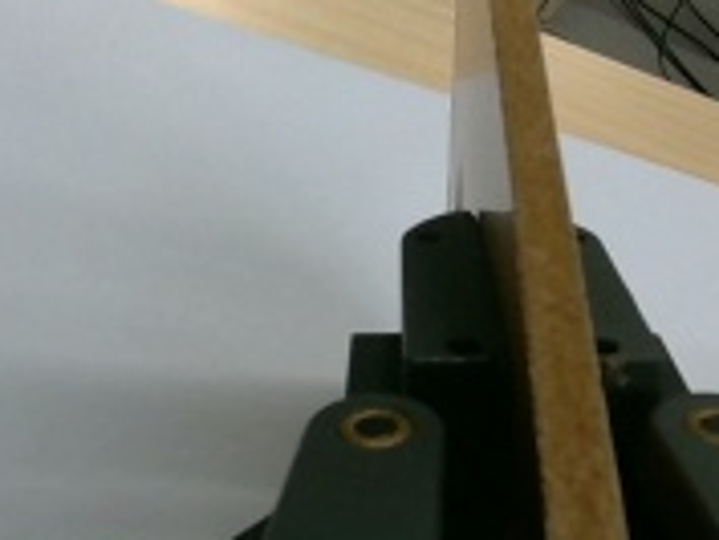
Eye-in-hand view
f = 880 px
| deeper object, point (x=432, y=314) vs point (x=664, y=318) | Point (x=664, y=318) |
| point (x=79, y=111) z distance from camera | 233 mm |
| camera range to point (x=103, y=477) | 180 mm |
